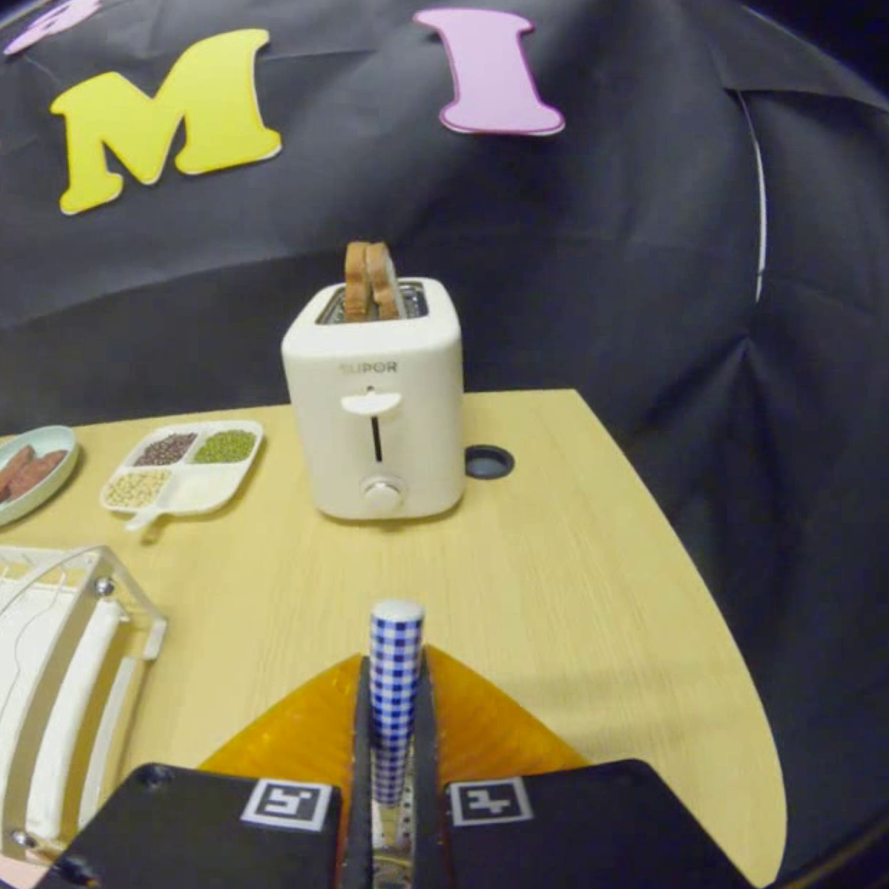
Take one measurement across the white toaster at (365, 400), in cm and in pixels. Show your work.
True span ≈ 10.9 cm
Opposite edges: (293, 406), (462, 393)
Span in pixels = √((462 - 293)² + (406 - 393)²) = 169 px
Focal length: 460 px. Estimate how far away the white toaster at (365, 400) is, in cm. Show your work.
Distance = focal length · true span / span in pixels = 460 · 10.9 / 169 = 29.7 cm
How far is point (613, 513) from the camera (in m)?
0.346
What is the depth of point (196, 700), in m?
0.236
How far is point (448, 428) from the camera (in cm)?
30.8
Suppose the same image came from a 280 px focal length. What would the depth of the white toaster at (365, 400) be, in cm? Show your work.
Distance = focal length · true span / span in pixels = 280 · 10.9 / 169 = 18.1 cm
